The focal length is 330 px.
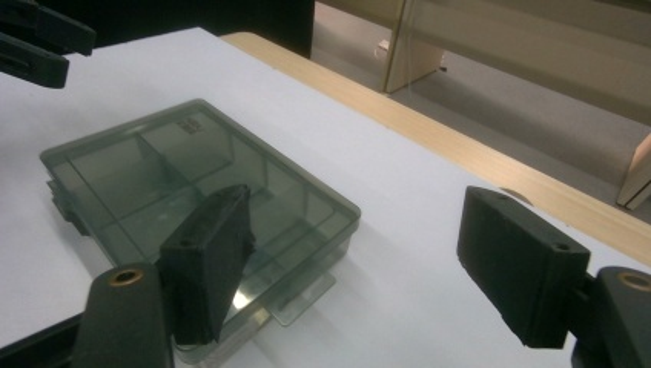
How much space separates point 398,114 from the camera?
1.503 ft

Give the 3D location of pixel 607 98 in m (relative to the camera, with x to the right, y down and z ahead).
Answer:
(1.093, -0.334, 1.275)

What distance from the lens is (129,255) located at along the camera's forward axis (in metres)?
0.187

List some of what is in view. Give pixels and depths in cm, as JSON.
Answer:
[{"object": "box", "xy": [191, 184], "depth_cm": 23.7}]

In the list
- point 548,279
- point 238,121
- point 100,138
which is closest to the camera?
point 548,279

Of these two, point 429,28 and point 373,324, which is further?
point 429,28

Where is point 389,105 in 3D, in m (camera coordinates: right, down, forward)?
(0.093, -0.115, 0.476)

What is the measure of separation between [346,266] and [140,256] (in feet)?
0.446

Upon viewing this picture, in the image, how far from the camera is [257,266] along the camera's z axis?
0.630 ft

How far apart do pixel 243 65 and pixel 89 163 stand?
0.942ft

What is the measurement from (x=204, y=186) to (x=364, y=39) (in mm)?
2704

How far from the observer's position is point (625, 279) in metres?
0.061

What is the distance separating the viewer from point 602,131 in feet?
6.066

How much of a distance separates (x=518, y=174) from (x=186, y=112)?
36.1 cm

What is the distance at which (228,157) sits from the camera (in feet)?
0.877

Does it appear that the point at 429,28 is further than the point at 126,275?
Yes

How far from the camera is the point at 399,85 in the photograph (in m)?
2.016

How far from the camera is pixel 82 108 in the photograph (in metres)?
0.364
